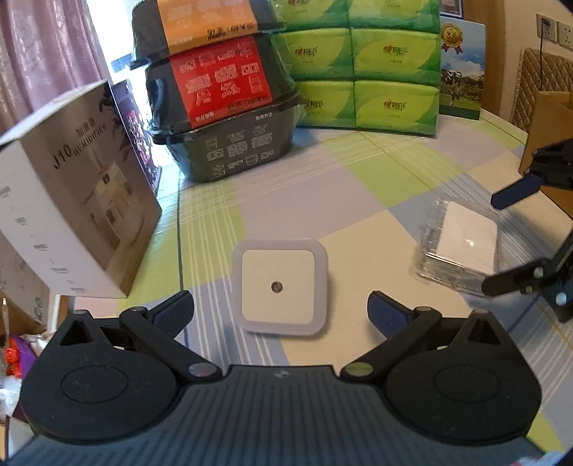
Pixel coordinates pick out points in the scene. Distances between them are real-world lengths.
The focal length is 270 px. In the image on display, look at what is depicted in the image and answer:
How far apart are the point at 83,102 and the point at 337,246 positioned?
26.7cm

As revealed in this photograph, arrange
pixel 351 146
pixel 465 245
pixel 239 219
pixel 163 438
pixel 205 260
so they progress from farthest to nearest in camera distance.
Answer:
pixel 351 146, pixel 239 219, pixel 205 260, pixel 465 245, pixel 163 438

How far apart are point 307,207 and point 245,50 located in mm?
197

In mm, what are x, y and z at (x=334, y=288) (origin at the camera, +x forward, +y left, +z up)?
(207, -41, -47)

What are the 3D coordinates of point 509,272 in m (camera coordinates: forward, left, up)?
(0.124, -0.146, -0.028)

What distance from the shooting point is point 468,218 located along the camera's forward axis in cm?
18.1

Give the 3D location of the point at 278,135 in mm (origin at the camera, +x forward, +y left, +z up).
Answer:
(336, 5, 122)

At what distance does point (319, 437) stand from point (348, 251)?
20.0 cm

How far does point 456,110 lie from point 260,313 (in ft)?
1.67

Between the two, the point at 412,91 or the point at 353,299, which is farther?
the point at 412,91

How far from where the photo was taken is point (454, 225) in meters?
0.18

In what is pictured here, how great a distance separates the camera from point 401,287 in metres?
0.20

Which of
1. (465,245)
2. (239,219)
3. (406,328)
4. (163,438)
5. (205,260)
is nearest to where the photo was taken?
(163,438)

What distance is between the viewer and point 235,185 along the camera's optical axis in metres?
0.33

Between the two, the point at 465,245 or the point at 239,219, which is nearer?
the point at 465,245

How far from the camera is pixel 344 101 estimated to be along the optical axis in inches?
14.59

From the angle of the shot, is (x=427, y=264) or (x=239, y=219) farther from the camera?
(x=239, y=219)

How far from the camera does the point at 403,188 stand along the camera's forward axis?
281mm

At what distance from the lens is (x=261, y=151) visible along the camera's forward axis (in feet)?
1.12

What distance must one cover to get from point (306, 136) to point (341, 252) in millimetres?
244

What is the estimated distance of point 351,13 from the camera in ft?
0.88

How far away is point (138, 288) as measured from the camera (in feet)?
0.77

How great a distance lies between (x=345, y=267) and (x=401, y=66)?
0.30 m
